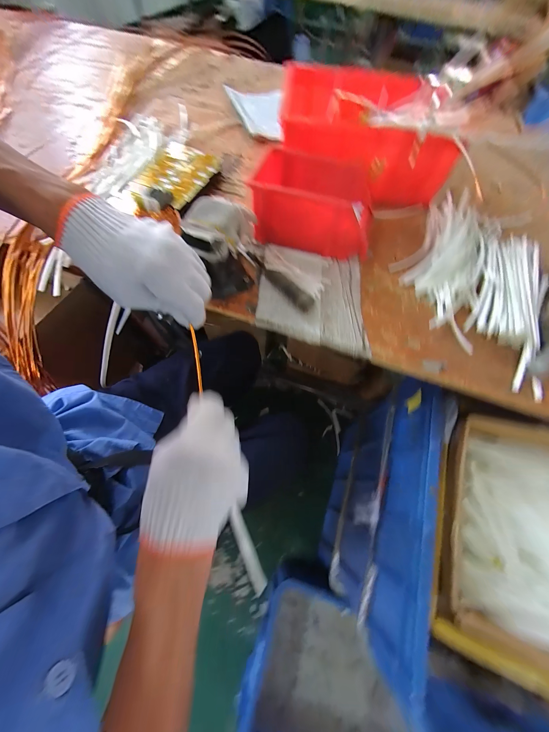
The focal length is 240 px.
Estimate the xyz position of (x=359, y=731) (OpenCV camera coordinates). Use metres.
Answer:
(0.261, 1.123, 0.735)

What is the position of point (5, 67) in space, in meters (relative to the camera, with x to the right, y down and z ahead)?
(-0.996, -1.107, 0.886)

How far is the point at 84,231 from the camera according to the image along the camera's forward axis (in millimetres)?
204

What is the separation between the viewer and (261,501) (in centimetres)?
117.9

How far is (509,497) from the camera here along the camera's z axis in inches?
18.02

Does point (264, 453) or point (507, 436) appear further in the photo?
point (264, 453)

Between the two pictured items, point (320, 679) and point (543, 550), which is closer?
point (543, 550)

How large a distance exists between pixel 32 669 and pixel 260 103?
3.970ft

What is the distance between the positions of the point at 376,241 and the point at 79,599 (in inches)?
28.39

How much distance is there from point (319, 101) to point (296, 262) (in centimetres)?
53.6

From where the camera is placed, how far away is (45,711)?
157 mm

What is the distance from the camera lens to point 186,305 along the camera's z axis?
0.810ft

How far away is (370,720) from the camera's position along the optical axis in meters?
0.735

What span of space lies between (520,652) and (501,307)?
21.59 inches

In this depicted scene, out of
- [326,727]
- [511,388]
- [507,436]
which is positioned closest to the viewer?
[511,388]

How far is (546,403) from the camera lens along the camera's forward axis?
15.75 inches

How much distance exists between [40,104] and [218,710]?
201.7cm

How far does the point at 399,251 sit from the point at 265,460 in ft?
3.696

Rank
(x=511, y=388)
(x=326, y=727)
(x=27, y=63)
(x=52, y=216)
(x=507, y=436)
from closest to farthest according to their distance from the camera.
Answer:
(x=52, y=216)
(x=511, y=388)
(x=507, y=436)
(x=326, y=727)
(x=27, y=63)

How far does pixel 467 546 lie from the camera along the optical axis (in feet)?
1.452

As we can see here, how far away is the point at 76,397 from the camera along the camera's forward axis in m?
0.420

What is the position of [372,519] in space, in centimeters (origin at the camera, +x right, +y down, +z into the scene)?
(22.5, 35.2, 54.7)
